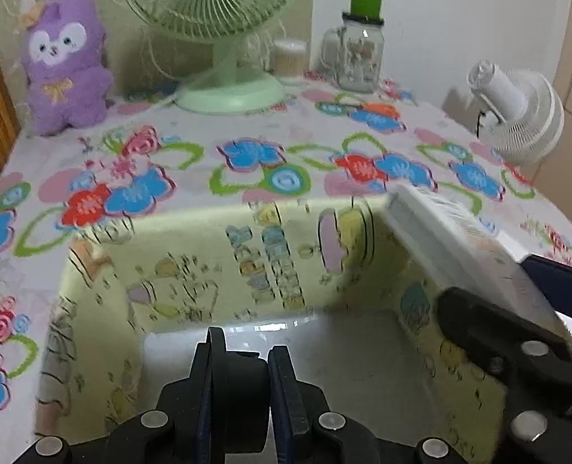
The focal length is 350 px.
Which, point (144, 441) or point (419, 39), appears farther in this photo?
point (419, 39)

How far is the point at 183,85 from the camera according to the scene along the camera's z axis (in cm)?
48.2

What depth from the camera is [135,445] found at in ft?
0.19

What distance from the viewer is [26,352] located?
7.08 inches

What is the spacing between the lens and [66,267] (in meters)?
0.12

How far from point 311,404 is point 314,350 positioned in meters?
0.12

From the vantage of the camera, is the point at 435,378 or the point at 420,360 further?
the point at 420,360

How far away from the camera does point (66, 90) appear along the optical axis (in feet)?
1.24

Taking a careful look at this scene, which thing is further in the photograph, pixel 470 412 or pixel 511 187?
pixel 511 187

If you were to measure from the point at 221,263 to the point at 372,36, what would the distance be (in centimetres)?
51.0

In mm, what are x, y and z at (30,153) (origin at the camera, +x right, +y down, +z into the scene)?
(-348, -122, 376)

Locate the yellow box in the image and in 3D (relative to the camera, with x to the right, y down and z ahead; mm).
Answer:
[235, 265], at (-25, 16, 167)

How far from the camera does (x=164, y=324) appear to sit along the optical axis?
0.19m

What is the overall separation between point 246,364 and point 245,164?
0.28 m

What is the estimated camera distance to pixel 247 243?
6.33 inches

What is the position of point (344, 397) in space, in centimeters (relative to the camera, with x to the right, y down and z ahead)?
(3.6, 9.3, 18.0)

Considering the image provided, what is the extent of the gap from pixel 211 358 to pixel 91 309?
0.210 ft

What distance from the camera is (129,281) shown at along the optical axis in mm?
158
